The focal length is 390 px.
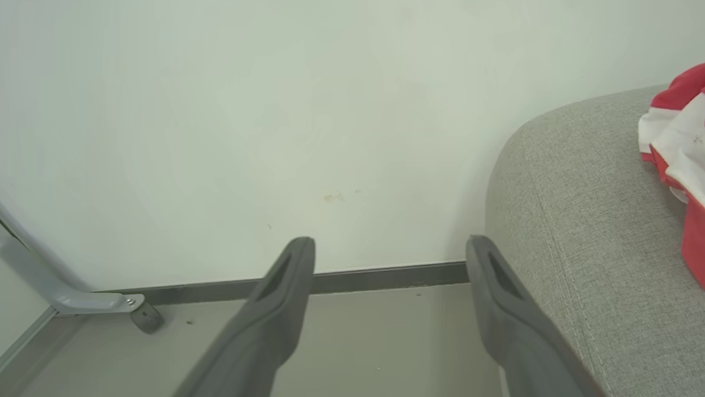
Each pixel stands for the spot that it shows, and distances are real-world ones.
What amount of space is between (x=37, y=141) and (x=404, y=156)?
0.56 m

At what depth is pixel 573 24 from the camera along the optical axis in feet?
1.27

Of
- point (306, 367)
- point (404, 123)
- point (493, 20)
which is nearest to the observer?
point (493, 20)

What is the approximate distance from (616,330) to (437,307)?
457mm

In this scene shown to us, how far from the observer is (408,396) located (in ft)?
1.64

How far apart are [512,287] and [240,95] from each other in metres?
0.50

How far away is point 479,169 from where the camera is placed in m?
0.51

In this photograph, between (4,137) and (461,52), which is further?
(4,137)

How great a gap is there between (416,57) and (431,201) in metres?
0.20

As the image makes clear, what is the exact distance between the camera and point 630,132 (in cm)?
27.3

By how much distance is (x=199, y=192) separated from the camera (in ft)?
2.09

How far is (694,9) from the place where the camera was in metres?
0.35

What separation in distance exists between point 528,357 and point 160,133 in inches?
24.16

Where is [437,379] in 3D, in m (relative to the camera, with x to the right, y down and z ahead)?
(0.118, 0.254, 0.507)

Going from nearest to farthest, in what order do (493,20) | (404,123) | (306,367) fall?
(493,20)
(404,123)
(306,367)

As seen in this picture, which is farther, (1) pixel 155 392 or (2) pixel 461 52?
(1) pixel 155 392

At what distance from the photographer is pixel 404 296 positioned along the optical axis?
0.65 meters

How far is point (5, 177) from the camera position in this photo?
706 millimetres

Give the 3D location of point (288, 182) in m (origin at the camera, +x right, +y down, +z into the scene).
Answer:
(-0.092, -0.022, 0.589)

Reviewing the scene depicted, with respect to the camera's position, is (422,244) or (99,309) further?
(99,309)

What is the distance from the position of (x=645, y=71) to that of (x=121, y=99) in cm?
65.4

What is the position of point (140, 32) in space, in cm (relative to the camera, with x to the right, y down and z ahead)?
(-25.1, -19.7, 51.1)

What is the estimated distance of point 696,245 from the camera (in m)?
0.15
